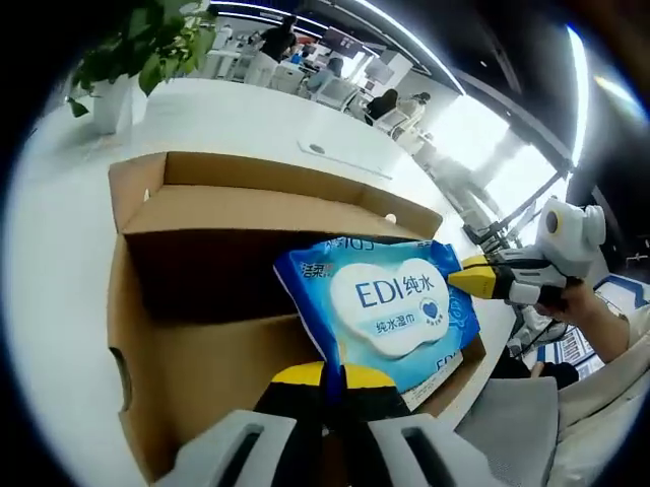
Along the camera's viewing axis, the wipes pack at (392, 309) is 13.8 cm out.
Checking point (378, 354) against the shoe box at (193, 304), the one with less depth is point (378, 354).
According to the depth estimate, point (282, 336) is 18.1 cm from the camera.
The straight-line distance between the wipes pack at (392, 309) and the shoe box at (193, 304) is 15.5 cm.
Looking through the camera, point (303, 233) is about 14.2 cm away.
